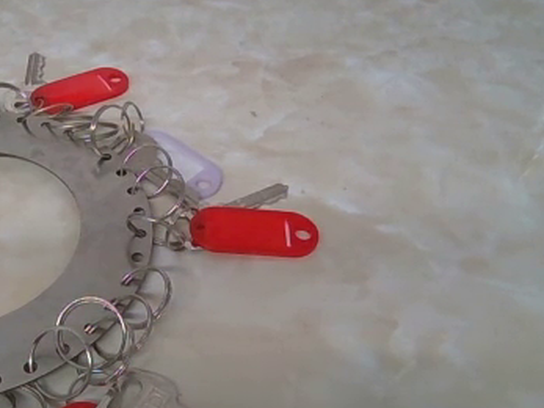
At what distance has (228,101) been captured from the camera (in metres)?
0.299

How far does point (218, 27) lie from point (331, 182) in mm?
132

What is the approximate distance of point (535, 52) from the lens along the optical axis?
0.352 m

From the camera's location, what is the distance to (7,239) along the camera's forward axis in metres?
0.223

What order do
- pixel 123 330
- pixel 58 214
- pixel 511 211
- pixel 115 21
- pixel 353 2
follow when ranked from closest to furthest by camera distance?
1. pixel 123 330
2. pixel 58 214
3. pixel 511 211
4. pixel 115 21
5. pixel 353 2

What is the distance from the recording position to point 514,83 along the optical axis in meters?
0.330

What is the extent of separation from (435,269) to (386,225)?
0.026m

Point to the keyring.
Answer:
(110, 231)

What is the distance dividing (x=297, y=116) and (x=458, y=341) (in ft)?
0.421

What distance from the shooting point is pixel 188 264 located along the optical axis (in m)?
0.225

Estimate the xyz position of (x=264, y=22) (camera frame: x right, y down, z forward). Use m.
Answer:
(-0.005, -0.101, 0.354)

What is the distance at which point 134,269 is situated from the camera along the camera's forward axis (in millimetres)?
218

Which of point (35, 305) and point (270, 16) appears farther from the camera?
point (270, 16)

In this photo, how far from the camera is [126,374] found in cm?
18.9

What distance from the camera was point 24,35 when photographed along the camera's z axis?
1.068ft

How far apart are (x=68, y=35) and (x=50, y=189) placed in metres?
0.122

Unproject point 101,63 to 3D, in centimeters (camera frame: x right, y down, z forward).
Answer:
(-8.8, -7.2, 31.2)

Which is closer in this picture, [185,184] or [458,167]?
[185,184]
